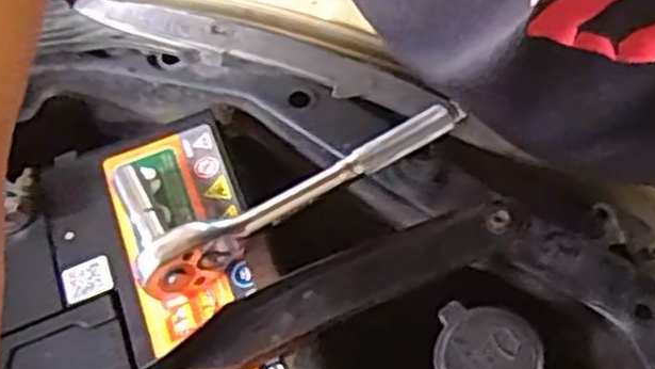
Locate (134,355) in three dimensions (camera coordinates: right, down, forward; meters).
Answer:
(-0.098, 0.087, 0.417)

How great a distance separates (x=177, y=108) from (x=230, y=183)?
76 mm

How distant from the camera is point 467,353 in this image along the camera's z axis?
390mm

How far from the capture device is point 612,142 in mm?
374

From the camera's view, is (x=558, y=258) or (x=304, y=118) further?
(x=304, y=118)

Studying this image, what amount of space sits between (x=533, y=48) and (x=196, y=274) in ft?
0.692

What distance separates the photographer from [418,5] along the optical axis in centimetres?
38.5

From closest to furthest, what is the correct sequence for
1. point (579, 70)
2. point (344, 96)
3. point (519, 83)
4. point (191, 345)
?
point (579, 70) → point (519, 83) → point (191, 345) → point (344, 96)

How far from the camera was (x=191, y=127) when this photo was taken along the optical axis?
486 millimetres

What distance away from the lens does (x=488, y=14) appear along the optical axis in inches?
13.51

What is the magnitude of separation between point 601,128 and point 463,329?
11.9 centimetres

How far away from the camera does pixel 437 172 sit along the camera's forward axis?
1.519ft

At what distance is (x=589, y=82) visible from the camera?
1.024 ft

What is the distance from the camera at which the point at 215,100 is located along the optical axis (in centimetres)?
50.3

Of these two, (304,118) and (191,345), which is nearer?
(191,345)

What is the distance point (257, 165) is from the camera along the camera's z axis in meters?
0.523

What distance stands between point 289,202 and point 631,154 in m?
0.176

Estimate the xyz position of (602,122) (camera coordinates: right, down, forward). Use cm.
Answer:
(12.3, -2.8, 35.0)

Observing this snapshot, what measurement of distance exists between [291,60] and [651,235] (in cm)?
25.1

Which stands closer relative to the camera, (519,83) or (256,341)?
(519,83)

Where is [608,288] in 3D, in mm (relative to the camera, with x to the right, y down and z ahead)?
(149, 55, 418)

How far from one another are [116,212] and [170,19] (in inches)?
4.78

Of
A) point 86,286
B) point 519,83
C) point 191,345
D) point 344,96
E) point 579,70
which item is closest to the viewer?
point 579,70
